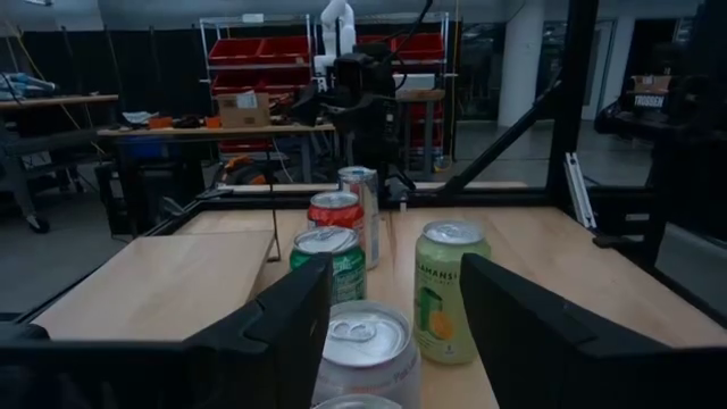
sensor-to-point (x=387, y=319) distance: 22.8 cm
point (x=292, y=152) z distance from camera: 340.6 cm
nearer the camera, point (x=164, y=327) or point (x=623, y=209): Point (x=164, y=327)
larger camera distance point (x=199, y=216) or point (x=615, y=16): Point (x=615, y=16)
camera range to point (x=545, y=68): 459.3 cm
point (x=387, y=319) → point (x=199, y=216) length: 62.3 cm
